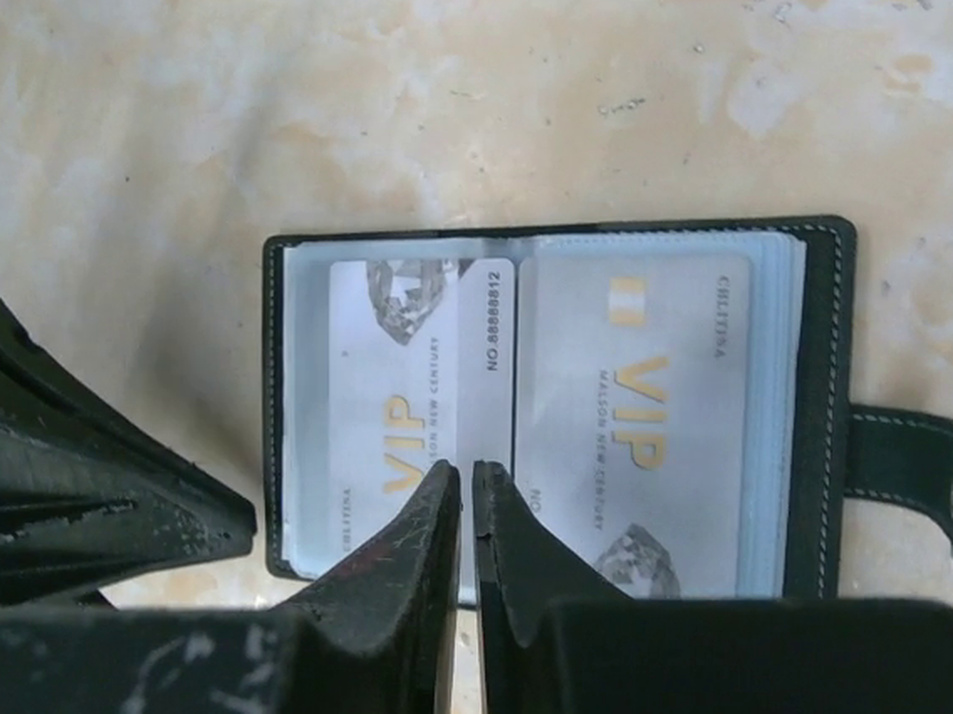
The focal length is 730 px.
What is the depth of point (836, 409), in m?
0.157
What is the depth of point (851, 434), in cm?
16.0
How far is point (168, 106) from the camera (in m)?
0.236
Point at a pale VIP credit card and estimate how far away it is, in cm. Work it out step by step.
Position in the image: (633, 324)
Opposite edges: (517, 421), (741, 427)
Span in the image = sqrt((741 - 517)^2 + (427 - 421)^2) = 224 px
Physical span ≈ 5.3 cm
Depth = focal length * physical span / span in the image = 730 * 5.3 / 224 = 17.3 cm
